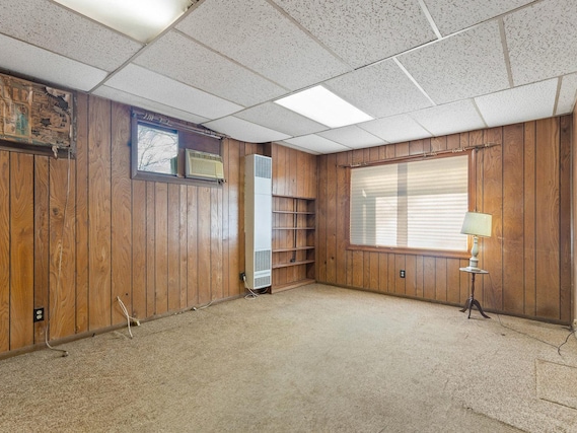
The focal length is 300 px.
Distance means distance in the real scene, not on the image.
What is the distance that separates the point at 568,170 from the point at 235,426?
4.32 metres

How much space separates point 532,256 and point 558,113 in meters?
1.67

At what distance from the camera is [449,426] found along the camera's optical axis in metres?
1.74

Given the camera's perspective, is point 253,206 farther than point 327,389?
Yes

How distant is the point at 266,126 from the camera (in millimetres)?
3919

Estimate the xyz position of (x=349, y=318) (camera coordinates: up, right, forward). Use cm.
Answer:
(-123, 72, 362)

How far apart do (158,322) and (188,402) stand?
1.69m

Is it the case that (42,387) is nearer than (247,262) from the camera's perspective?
Yes

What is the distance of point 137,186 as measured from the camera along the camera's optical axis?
3.34m

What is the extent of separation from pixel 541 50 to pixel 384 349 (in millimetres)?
2616

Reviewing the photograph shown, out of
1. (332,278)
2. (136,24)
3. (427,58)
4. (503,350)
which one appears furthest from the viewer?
(332,278)

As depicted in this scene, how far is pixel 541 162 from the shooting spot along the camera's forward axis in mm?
3713

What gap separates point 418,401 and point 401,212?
3.24m

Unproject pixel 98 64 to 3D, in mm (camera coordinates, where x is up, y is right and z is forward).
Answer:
(1218, -1522, 2333)

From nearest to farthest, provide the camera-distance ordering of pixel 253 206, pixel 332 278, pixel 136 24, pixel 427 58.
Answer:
1. pixel 136 24
2. pixel 427 58
3. pixel 253 206
4. pixel 332 278

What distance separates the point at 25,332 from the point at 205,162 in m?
2.55

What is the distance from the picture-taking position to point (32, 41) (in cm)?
201

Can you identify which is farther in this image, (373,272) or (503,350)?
(373,272)

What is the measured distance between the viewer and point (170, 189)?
3662 millimetres

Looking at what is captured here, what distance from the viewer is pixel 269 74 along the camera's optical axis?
251 cm

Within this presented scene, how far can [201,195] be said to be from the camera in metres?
4.02

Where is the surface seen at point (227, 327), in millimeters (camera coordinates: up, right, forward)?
(-1221, -678, 3274)

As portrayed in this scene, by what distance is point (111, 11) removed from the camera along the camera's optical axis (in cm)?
180
